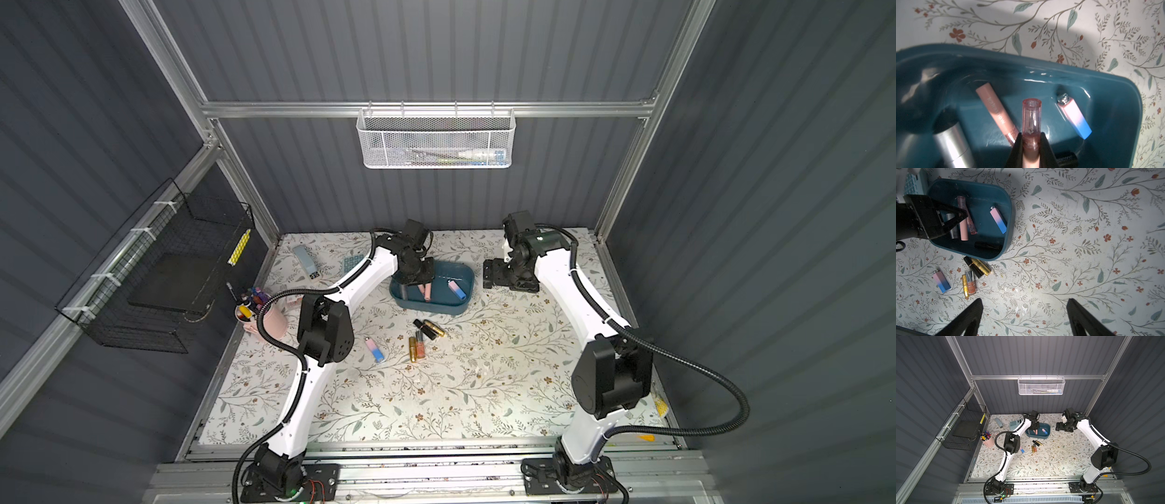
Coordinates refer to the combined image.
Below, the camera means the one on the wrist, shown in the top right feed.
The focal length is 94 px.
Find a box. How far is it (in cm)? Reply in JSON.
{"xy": [1114, 104], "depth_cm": 12.7}
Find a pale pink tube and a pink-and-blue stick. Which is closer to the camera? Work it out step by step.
Pale pink tube: at (996, 112), depth: about 11.2 cm
Pink-and-blue stick: at (1074, 117), depth: about 13.6 cm
Compare the depths: 11.2 < 13.6
Answer: pale pink tube
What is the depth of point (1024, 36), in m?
0.13
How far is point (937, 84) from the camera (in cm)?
9.2
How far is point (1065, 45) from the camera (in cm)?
14.9
